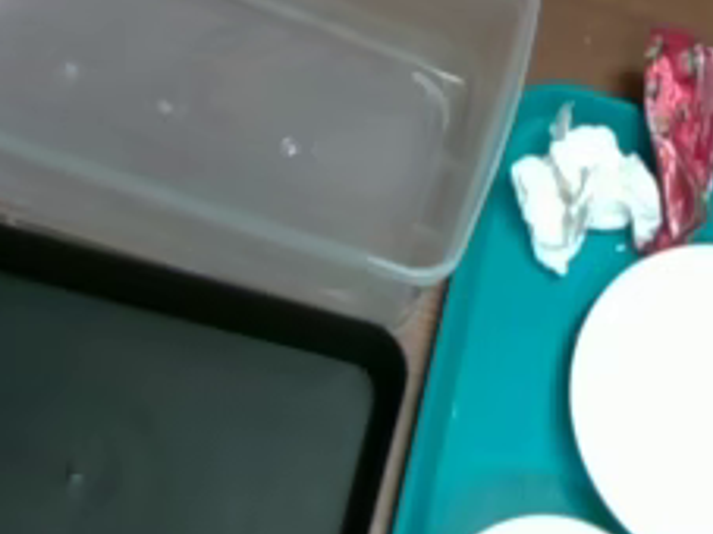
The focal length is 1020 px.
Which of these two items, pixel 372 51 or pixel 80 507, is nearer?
pixel 80 507

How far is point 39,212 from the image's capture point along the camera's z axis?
1.628ft

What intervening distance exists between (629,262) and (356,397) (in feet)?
0.569

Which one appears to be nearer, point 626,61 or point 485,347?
point 485,347

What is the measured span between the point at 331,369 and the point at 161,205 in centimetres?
13.0

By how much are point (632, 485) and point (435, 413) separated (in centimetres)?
11.1

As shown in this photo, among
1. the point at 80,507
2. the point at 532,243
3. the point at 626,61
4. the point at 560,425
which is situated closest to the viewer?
the point at 80,507

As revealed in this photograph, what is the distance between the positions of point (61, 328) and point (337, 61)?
0.672 feet

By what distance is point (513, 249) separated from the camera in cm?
56.3

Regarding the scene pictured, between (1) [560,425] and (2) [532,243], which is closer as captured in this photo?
(1) [560,425]

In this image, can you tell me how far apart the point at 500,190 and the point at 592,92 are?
0.083 meters

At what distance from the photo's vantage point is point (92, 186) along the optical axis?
0.451m

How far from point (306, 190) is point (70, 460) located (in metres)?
0.174

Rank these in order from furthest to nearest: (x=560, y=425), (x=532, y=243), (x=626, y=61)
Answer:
(x=626, y=61) → (x=532, y=243) → (x=560, y=425)

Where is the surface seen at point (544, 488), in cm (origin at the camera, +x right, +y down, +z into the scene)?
(9.7, 11.3, 51.7)

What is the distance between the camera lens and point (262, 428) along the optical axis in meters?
0.512

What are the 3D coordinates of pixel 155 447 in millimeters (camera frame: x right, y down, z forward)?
(-89, 83, 505)

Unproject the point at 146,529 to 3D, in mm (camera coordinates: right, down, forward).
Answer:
(-91, 118, 491)

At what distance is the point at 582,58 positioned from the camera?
2.033 ft

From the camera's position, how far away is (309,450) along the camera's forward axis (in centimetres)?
51.1

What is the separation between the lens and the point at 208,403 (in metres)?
0.514

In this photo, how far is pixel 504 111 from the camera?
48.0cm

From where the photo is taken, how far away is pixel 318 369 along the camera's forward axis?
0.526 metres
